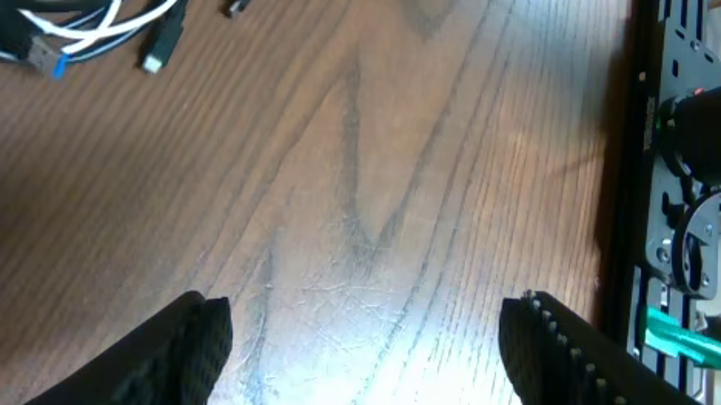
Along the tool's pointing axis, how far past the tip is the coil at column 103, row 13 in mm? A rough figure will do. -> 146mm
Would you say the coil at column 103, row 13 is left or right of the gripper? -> left
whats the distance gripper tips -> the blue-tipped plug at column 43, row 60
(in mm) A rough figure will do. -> 177mm
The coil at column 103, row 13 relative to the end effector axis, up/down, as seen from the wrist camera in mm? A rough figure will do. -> 29mm up
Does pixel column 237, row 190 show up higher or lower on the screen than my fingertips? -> higher
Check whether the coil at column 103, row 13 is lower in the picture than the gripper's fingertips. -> no
